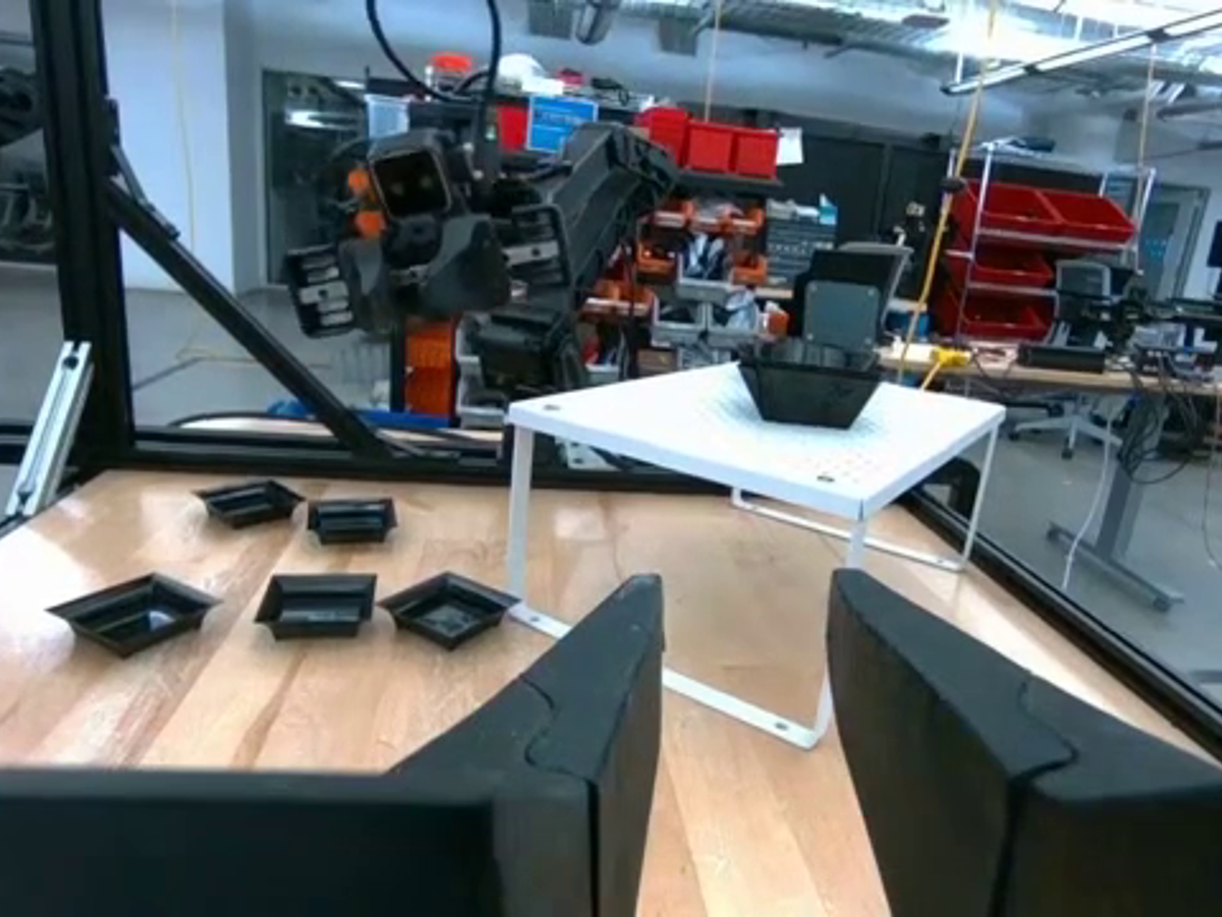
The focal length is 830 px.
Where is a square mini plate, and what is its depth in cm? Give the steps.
Pixel: (316, 607)
Endpoints: (260, 607), (370, 607)
Span in pixels = 370 − 260 = 110 px
Real span ≈ 6.1 cm
Depth = focal length × real span / span in pixels = 830 × 6.1 / 110 = 46.0 cm
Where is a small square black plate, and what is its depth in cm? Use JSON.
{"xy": [148, 610], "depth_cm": 46.5}
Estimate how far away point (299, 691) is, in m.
0.416
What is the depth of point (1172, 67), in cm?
449.7
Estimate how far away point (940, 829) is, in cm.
7.0
